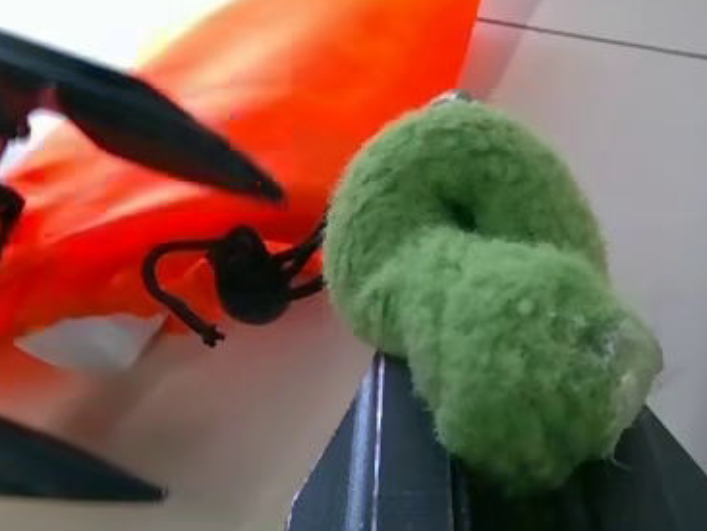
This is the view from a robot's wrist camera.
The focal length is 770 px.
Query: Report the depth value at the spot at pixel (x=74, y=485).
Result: 163 millimetres
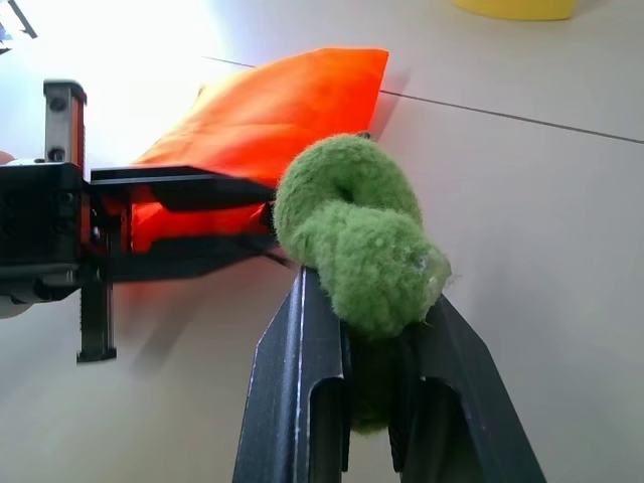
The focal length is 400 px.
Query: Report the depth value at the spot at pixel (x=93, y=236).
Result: 159 millimetres
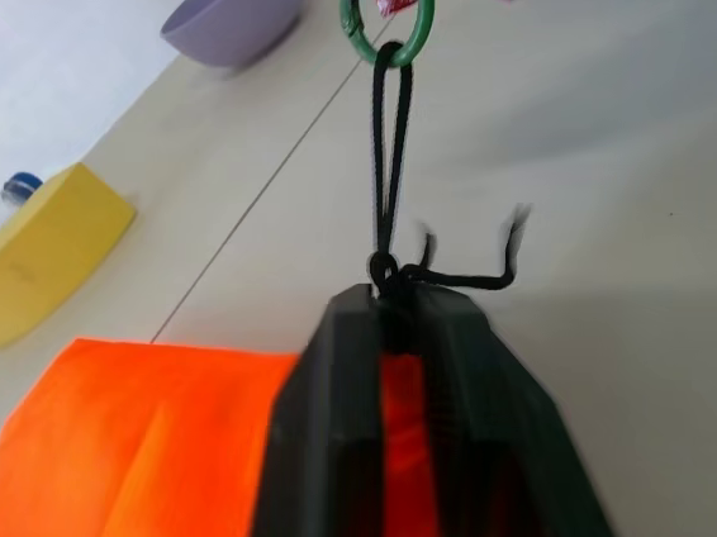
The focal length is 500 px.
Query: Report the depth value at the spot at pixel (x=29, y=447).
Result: 164 millimetres
